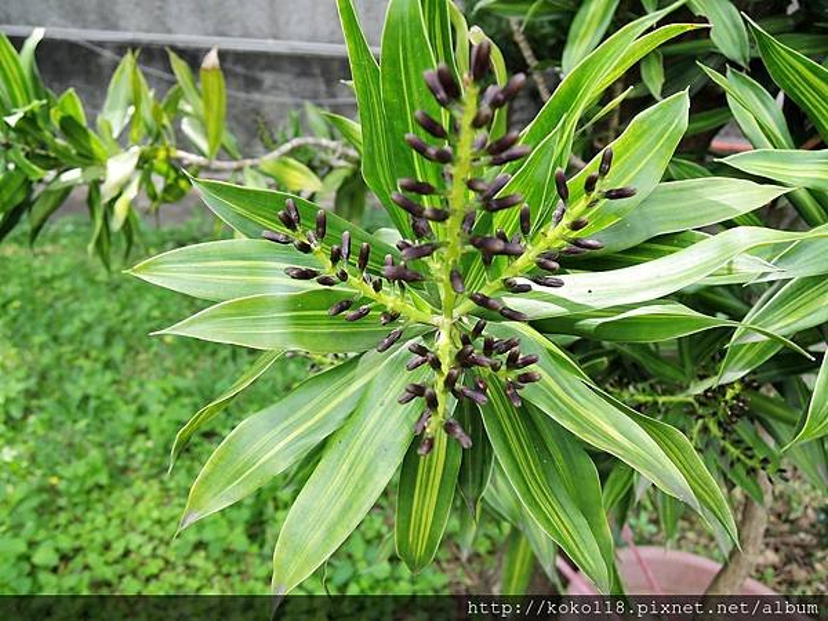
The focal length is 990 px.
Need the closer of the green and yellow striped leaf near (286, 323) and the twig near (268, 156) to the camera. Going with the green and yellow striped leaf.
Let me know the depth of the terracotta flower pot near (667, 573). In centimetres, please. It's about 135.4 centimetres away.
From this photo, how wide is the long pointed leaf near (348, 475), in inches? Just about 1.8 inches.
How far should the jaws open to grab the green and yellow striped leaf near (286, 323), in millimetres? It's about 37 millimetres across.
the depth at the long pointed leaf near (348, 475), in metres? Maybe 0.686 metres.
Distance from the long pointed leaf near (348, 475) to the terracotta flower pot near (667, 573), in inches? Best guess: 32.0 inches.
